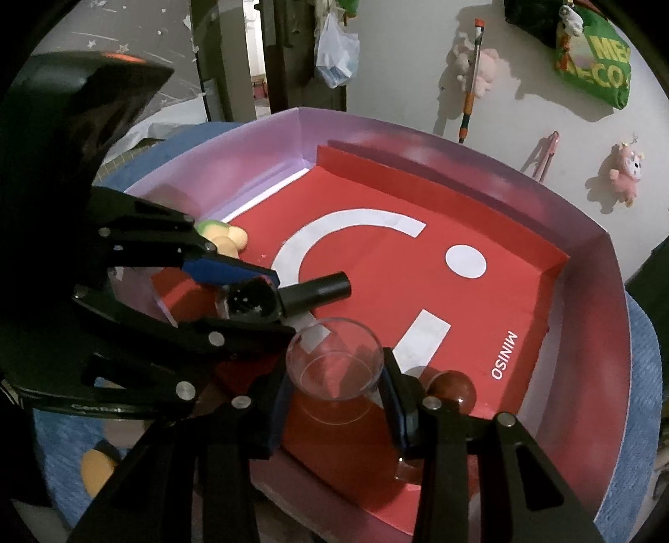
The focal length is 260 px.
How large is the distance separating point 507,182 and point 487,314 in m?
0.101

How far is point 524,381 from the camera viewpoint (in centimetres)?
11.5

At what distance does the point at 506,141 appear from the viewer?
0.785 metres

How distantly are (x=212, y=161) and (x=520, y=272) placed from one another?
10.78 inches

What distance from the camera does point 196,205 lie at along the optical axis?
0.202m

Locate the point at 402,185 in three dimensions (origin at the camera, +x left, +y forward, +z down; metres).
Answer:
(-0.058, 0.204, -0.091)

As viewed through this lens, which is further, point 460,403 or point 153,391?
point 460,403

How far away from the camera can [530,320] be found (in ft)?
0.449

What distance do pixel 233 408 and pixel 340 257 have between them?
12.8 centimetres

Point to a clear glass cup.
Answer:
(335,364)

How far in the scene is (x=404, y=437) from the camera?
0.224 feet

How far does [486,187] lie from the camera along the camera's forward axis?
16.2cm

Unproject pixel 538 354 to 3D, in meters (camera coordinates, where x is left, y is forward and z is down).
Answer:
(-0.131, 0.122, 0.041)

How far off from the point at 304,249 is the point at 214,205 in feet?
0.369

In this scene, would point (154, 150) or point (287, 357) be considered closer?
point (287, 357)

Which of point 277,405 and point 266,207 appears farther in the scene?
point 266,207

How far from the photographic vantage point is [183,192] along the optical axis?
18.4 cm

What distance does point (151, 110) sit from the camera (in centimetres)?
45.5
